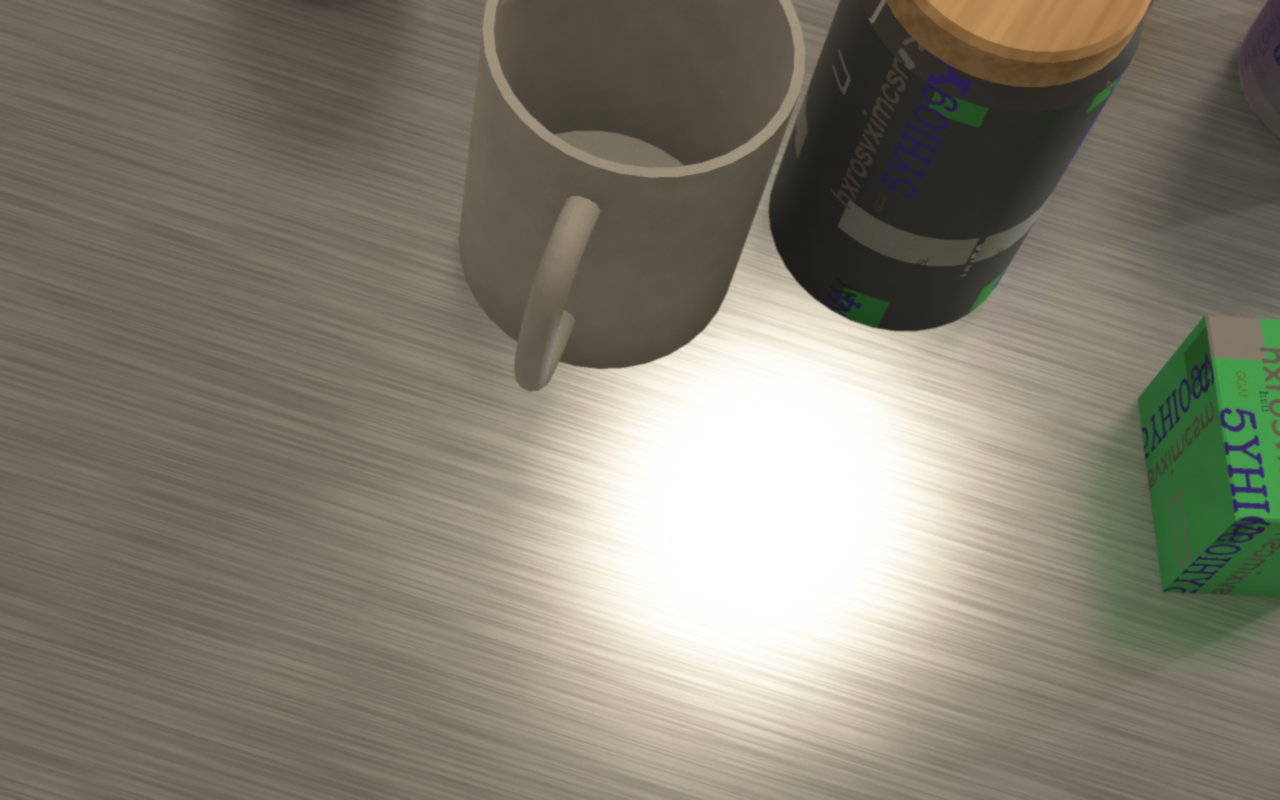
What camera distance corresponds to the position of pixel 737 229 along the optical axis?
1.946 feet

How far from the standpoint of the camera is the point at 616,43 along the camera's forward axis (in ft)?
2.067

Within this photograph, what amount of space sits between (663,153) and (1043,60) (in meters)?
0.174

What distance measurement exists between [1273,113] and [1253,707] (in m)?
0.214

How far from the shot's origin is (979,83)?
54.0 cm

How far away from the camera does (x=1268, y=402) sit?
0.598 meters

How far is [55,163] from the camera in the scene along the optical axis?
64.4cm

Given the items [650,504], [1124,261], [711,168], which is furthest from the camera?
[1124,261]

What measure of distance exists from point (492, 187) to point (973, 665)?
202mm

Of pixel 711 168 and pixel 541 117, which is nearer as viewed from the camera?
pixel 711 168

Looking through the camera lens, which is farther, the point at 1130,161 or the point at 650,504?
the point at 1130,161

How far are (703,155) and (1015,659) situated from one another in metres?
0.188

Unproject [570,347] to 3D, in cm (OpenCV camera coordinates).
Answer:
(-2.1, -1.6, 62.8)

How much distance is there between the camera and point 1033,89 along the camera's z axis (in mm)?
541

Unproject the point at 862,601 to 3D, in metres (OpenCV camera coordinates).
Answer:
(0.067, 0.061, 0.616)

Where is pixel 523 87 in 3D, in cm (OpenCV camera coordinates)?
(-3.6, -9.7, 63.2)

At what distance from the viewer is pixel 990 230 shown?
60.1 centimetres

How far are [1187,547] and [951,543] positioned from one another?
7.0 cm

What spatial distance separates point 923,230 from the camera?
0.598m

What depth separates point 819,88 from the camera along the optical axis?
1.960 ft

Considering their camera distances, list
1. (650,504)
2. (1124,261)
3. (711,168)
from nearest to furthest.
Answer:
(711,168) < (650,504) < (1124,261)

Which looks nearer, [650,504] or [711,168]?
[711,168]

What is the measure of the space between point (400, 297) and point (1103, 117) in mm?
255
